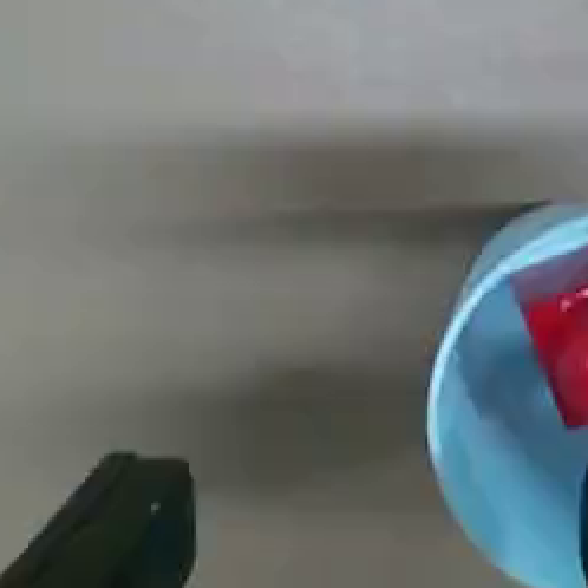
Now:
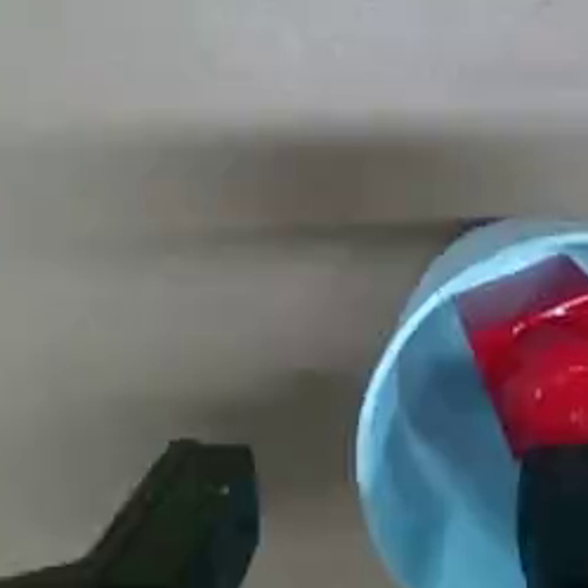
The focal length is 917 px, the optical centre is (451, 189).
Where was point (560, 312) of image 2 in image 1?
out of view
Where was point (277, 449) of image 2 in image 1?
[328, 429]
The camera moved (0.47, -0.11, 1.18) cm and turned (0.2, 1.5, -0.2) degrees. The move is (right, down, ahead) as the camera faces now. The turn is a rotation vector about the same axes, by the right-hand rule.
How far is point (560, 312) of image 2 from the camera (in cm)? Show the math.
In image 1: out of view, so can't triangulate
Depth by eye ≈ 19.0 cm
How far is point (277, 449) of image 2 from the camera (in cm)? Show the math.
In image 1: (328, 429)
Lens distortion: small
With the camera's turn undone = (328, 429) rotated by (-0.2, -1.5, 0.2) degrees = (302, 433)
Parallax in x = 302 − 277 = 25 px
Pixels from centre = 302 − 451 = -149 px
Depth = (focal length × move right − pixels from centre × move ahead) / parallax = (917 × 0.47 − (-149) × 1.18) / 25 = (430.99 − (-175.82)) / 25 = 606.81 / 25 = 24.3 cm
